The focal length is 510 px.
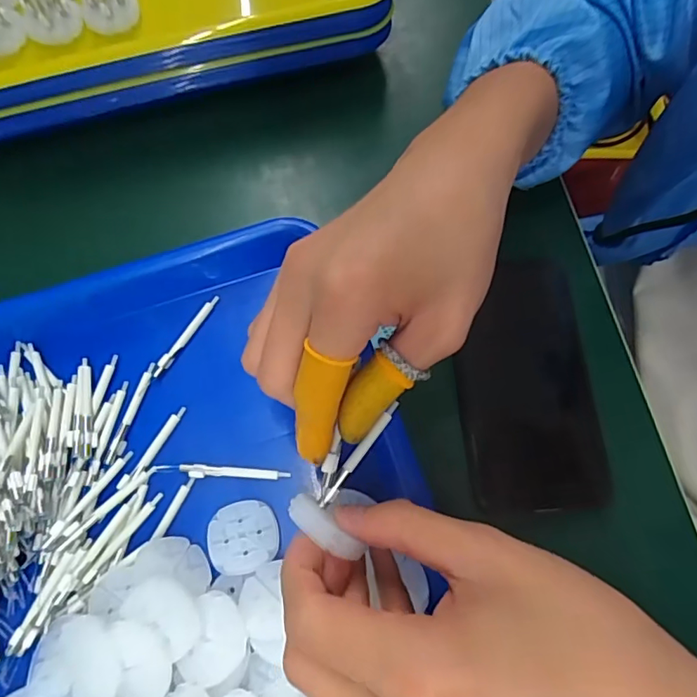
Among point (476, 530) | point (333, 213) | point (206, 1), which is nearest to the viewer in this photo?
point (476, 530)

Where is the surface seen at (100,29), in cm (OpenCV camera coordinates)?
(-16.6, -21.3, 34.4)

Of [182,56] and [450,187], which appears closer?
[450,187]

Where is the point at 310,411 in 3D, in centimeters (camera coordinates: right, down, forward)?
(-1.5, 2.5, 20.5)

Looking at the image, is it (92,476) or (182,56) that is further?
(182,56)

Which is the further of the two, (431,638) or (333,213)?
(333,213)

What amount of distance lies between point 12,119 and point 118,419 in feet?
0.682

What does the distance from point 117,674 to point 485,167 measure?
0.848ft

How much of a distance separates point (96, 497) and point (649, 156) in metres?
0.390

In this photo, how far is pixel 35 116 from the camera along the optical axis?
1.086 feet

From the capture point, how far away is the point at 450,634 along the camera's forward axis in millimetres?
150

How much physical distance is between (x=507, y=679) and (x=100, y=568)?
206mm

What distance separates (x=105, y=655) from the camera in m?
0.216

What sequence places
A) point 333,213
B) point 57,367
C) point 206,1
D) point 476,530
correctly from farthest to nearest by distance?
point 206,1, point 333,213, point 57,367, point 476,530

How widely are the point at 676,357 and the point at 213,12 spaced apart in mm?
653

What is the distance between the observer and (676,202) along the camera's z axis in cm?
28.9

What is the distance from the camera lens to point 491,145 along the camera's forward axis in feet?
0.704

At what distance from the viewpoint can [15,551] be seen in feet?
0.844

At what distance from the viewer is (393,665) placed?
149mm

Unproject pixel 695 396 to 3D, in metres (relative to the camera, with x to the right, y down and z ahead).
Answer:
(0.239, 0.033, 0.355)

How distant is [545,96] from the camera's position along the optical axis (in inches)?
9.57

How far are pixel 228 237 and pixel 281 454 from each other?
5.22 inches

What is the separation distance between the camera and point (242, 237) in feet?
1.013
